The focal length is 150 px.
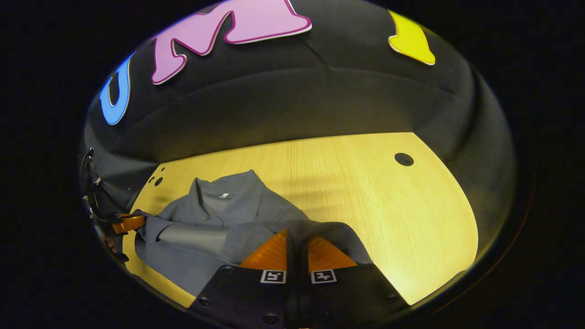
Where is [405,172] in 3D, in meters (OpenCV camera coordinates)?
(0.276, 0.010, 0.286)

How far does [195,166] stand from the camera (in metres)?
0.43

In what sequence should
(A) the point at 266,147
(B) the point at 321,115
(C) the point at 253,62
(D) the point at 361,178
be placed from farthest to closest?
(A) the point at 266,147, (B) the point at 321,115, (D) the point at 361,178, (C) the point at 253,62

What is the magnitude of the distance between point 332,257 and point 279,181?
26.0cm

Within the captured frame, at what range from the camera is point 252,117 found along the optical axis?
35.1 centimetres

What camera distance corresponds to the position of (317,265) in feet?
0.24

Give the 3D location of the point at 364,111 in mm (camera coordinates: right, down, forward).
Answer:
(195, -176, 338)

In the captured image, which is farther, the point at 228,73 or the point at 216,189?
the point at 216,189

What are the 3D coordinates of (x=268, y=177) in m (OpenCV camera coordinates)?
(-0.060, 0.026, 0.347)

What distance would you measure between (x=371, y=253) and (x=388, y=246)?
3.5 cm

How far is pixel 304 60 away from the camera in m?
0.21

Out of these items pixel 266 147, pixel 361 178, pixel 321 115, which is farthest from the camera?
pixel 266 147

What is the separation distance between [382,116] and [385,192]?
25.6cm

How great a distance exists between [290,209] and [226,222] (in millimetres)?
132

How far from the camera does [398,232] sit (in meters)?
0.19

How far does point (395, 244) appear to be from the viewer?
0.17 meters

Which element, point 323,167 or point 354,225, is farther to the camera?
point 323,167

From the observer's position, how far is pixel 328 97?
30.2 centimetres

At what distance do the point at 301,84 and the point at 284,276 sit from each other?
34.6cm

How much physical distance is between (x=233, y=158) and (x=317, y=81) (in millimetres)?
338

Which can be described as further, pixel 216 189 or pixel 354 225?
pixel 216 189

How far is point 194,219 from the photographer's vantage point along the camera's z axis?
255 millimetres

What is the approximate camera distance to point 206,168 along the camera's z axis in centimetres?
41.0
